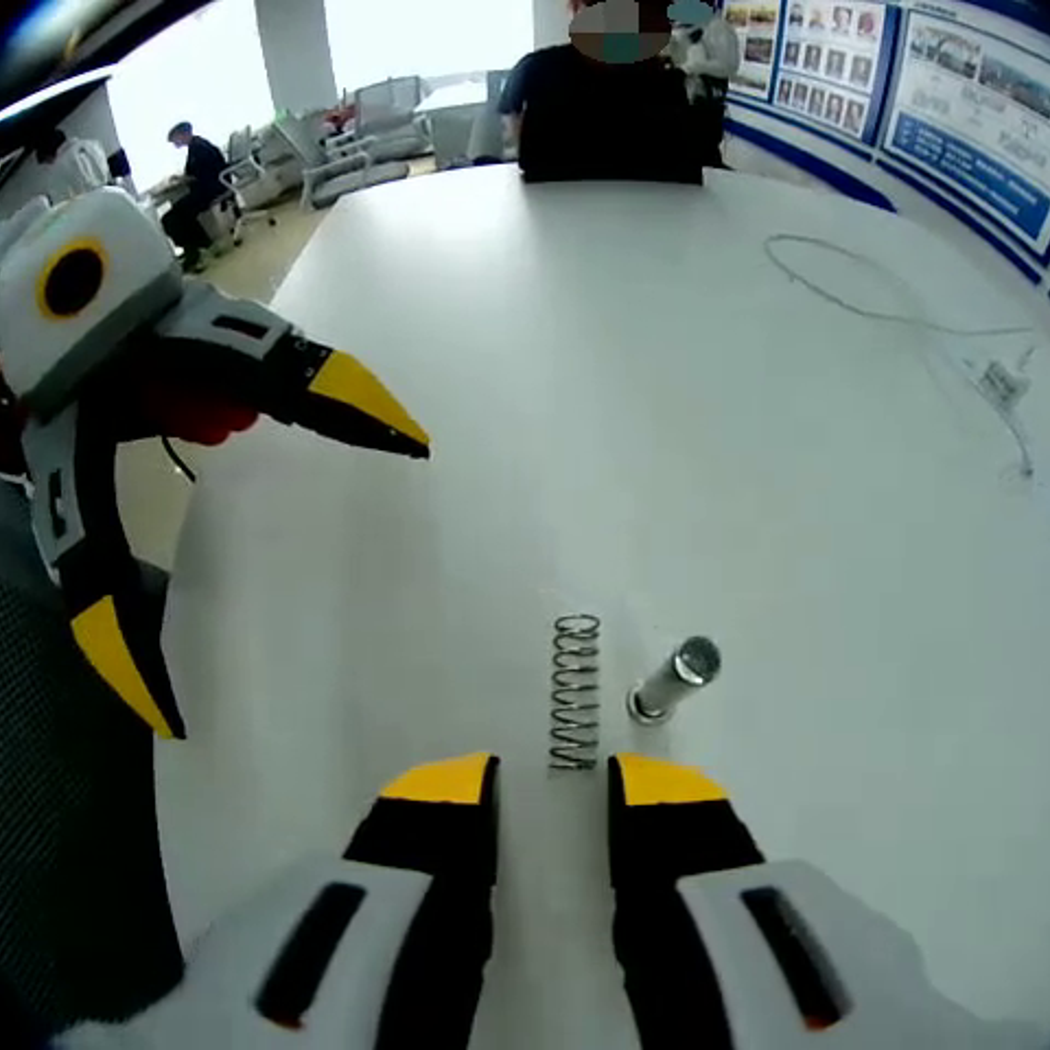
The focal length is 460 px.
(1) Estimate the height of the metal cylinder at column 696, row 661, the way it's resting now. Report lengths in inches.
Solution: 2.3 in
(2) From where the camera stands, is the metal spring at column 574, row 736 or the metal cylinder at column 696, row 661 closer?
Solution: The metal cylinder
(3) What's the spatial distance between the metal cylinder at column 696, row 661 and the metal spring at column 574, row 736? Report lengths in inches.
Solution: 2.5 in
